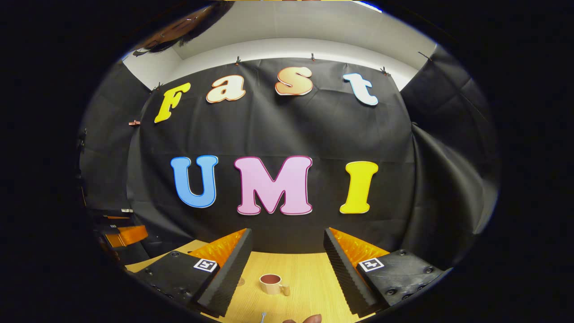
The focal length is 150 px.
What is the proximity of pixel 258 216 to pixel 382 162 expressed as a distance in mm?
689

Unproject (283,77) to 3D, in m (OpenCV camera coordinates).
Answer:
(-0.025, -0.545, 0.655)

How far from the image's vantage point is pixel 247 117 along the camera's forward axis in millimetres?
642

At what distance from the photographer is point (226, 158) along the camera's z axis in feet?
2.065

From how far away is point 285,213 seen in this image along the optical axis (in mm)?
634

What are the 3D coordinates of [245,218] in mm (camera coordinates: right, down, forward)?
(-210, 295, 643)

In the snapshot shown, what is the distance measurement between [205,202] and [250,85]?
0.741 m

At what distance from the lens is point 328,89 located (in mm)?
640

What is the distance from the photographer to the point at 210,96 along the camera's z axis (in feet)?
2.098

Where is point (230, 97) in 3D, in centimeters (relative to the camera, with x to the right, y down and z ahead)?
(-30.6, -41.6, 64.9)

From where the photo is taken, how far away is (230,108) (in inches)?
25.25

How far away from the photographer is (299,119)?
646 mm

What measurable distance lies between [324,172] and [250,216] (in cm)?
42.1

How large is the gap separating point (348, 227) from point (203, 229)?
0.812 m

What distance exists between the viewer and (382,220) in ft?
2.033

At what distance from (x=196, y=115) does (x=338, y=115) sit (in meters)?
0.748

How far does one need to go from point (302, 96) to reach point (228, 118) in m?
0.391

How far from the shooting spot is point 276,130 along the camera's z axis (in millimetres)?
640
